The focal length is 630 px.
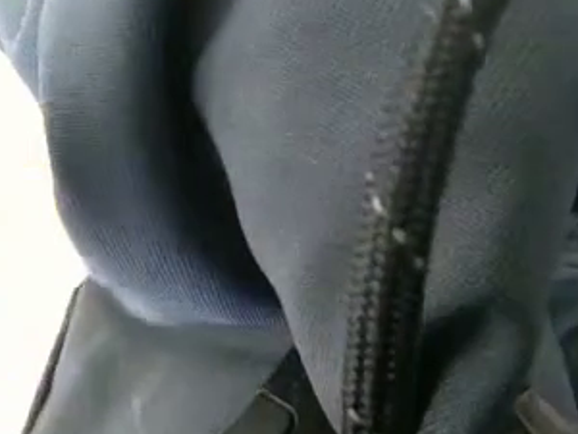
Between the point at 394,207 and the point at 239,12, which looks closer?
the point at 394,207

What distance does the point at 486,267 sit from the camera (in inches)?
2.84

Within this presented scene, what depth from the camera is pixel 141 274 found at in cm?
11.3

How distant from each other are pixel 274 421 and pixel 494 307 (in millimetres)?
28

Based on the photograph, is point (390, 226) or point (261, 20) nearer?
point (390, 226)

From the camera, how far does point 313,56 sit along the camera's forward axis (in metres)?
0.089

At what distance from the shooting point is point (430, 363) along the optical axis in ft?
0.231

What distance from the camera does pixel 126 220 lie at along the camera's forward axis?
0.109m

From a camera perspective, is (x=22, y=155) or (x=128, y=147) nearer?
(x=128, y=147)

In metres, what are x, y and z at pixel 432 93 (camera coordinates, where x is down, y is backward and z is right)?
(-0.013, -0.067, 0.015)

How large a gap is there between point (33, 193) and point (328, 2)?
1.895ft

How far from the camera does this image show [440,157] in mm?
68

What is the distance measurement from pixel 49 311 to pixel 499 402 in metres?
0.544

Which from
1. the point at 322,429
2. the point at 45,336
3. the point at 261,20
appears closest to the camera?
the point at 322,429

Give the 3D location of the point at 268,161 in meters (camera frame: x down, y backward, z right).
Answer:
(-0.008, -0.092, -0.003)

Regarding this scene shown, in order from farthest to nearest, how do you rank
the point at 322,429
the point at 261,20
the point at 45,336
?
the point at 45,336
the point at 261,20
the point at 322,429

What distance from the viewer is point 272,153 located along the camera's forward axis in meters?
0.091

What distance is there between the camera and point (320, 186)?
3.40 inches

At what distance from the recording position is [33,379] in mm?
530

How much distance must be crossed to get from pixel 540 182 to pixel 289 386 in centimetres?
4.0

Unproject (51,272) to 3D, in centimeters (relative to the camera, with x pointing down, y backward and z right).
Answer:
(5.1, -56.9, -21.5)

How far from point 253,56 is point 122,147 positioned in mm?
27
